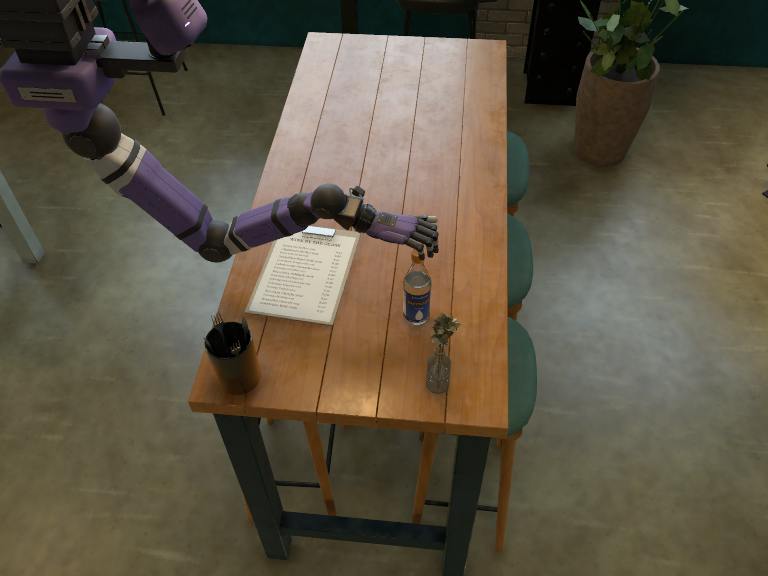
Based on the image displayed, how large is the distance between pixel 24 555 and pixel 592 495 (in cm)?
199.4

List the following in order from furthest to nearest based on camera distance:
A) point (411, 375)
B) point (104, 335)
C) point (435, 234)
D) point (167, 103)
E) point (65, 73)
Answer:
point (167, 103)
point (104, 335)
point (411, 375)
point (435, 234)
point (65, 73)

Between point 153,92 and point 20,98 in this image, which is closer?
point 20,98

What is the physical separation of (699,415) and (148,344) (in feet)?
7.371

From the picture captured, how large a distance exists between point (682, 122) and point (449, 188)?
245.7cm

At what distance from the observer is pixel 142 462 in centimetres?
272.2

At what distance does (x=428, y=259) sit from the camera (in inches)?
76.43

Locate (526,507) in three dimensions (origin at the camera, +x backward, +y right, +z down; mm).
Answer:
(-2583, 506, 779)

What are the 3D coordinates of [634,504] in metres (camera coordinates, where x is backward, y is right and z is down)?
(-2.584, 0.890, 0.769)

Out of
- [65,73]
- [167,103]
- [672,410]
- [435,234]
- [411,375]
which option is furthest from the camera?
[167,103]

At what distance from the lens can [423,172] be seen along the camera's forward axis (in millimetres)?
2171

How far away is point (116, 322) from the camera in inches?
124.33

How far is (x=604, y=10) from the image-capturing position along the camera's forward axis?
4173mm

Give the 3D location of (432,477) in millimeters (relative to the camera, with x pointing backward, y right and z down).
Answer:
(-2663, 178, 694)

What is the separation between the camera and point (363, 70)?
2527 mm

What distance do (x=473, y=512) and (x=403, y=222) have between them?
36.10 inches

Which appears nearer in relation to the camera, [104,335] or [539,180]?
[104,335]

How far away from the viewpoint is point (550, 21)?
375.0 centimetres

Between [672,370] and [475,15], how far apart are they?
243.3 cm

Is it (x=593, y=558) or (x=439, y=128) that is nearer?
(x=439, y=128)

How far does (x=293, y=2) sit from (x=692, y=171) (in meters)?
2.469

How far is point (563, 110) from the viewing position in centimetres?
409.4

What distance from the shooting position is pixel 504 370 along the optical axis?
1707 mm
